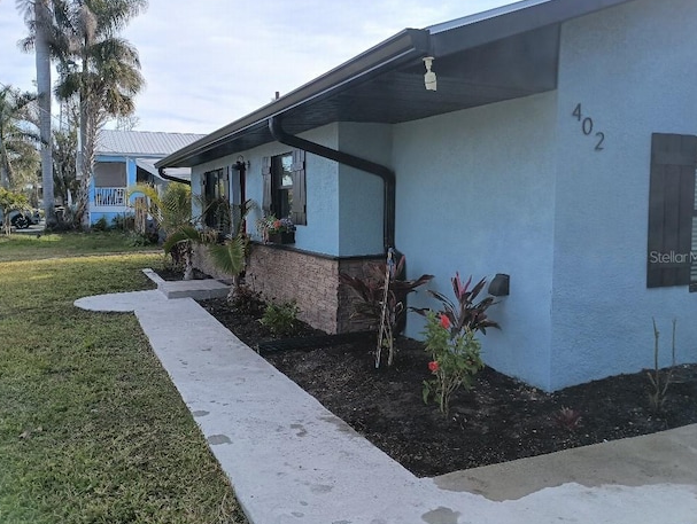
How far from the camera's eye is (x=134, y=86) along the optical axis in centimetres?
2615

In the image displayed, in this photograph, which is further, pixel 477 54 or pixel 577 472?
pixel 477 54

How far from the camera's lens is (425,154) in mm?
6293

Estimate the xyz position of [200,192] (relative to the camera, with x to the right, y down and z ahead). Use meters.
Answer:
(-3.63, -1.72, 14.61)

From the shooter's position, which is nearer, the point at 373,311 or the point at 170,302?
the point at 373,311

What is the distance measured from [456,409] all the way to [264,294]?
5.36 metres

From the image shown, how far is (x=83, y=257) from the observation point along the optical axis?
1716 centimetres

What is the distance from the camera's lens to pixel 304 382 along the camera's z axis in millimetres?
5441

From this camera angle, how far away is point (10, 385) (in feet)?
17.4

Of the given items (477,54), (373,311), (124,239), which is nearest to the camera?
(477,54)

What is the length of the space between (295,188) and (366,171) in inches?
63.8

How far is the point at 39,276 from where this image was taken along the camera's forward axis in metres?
12.9

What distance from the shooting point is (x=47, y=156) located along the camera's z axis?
26.1 meters

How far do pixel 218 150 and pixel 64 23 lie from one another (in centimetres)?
1979

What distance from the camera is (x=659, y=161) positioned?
16.2 feet

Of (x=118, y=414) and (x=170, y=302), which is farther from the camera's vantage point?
(x=170, y=302)

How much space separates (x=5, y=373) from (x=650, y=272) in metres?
5.92

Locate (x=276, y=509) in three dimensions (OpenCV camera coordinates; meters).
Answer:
(-0.37, 1.28, 3.09)

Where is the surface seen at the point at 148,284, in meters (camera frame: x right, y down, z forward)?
(-3.84, 0.44, 11.46)

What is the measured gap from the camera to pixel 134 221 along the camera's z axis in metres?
24.5

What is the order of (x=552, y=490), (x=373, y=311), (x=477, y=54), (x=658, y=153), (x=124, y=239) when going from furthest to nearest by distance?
(x=124, y=239) → (x=373, y=311) → (x=658, y=153) → (x=477, y=54) → (x=552, y=490)

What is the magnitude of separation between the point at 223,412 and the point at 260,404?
318mm

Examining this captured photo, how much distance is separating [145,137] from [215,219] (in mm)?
22040
